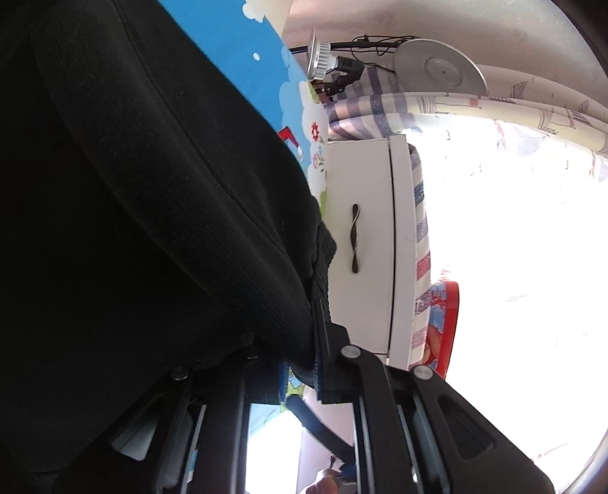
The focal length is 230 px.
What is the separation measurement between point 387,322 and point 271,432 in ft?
0.861

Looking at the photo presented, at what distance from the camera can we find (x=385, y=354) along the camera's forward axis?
364 millimetres

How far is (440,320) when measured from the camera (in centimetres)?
38.8

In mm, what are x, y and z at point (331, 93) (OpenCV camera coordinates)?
(76, -431, 533)

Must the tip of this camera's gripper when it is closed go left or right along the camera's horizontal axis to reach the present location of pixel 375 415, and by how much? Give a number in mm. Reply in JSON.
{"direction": "right", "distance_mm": 20}

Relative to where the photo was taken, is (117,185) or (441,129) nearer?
(117,185)

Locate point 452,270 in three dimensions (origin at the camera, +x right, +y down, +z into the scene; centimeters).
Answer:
(31.3, 4.1, 42.1)

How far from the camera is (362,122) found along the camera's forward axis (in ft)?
1.531

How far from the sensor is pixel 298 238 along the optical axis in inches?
7.00

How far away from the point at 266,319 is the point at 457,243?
1.559 feet

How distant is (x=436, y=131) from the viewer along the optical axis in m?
0.388

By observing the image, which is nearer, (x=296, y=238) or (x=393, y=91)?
(x=296, y=238)

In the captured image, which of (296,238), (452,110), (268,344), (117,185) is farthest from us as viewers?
(452,110)

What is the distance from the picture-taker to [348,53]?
1.667ft

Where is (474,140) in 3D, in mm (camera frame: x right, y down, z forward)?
(367, -237, 361)

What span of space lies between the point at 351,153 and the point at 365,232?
0.170 metres

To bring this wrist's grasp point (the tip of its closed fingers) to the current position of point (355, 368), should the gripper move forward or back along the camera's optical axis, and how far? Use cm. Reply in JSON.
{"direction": "back", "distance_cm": 5.7}

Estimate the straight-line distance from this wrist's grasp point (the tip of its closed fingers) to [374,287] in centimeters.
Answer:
28.9

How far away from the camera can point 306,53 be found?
0.402 metres

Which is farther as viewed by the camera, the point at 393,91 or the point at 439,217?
the point at 393,91

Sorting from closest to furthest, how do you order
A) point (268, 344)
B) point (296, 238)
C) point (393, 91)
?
1. point (268, 344)
2. point (296, 238)
3. point (393, 91)

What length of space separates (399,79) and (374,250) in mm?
555

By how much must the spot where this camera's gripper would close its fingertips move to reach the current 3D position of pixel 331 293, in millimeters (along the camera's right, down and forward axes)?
(51, 42, 289)

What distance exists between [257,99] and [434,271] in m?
0.442

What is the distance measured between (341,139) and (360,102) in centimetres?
11.5

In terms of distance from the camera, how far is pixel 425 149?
0.430 m

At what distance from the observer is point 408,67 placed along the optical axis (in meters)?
0.459
